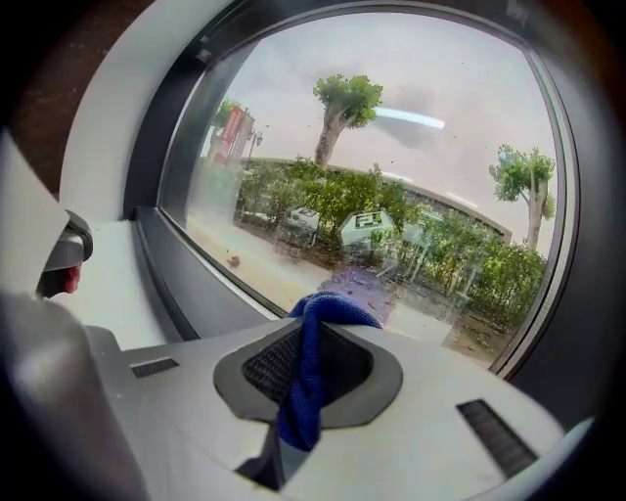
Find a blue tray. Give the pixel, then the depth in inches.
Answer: No blue tray in view, so I can't say.
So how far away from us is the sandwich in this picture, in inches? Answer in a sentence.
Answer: This image doesn't seem to have a sandwich in it.
depth of the spot at (383, 341)
[inches] Tell me briefly.
Answer: Roughly 2.4 inches.
Any idea how far the spot at (360, 320) is from the cloth @ (311, 372), in inches? Tell me briefly.
Answer: Close to 2.1 inches.
Guess how far the spot at (318, 320) is from the lens. [inches] Tell me briefly.
Answer: Looks like 3.8 inches.
